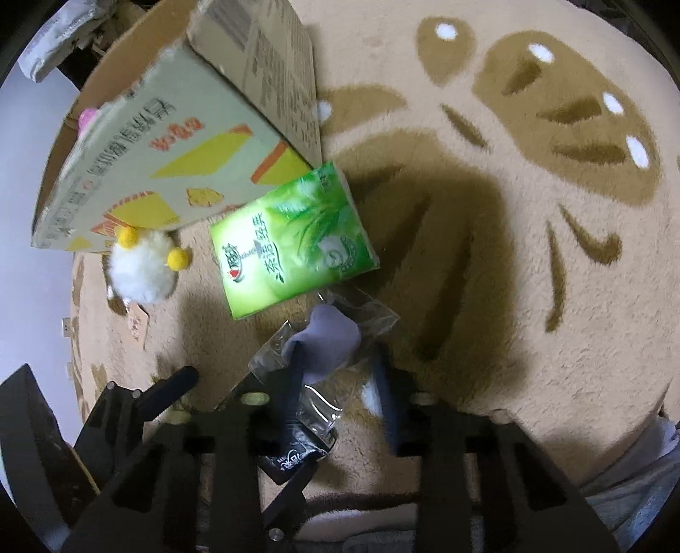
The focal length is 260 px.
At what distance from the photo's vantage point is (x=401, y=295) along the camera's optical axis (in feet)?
0.42

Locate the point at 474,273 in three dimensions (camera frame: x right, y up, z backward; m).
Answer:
(0.067, 0.004, -0.116)

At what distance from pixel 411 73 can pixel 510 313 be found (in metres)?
0.15

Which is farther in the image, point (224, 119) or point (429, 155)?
point (429, 155)

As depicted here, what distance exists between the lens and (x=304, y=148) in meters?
0.11

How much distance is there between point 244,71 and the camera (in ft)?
0.20

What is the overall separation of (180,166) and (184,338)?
13.1 centimetres

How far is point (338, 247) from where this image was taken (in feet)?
0.36

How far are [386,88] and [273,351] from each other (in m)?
0.17

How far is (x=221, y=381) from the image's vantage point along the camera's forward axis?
15.9cm

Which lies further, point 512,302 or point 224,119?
point 512,302

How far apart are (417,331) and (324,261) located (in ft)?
0.19

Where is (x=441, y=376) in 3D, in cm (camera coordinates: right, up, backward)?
(5.2, -4.8, -11.9)

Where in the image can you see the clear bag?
(322, 340)

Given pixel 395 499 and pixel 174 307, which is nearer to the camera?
pixel 395 499

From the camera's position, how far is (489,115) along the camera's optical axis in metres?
0.11

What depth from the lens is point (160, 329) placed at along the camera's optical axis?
182mm

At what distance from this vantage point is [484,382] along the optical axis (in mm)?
112
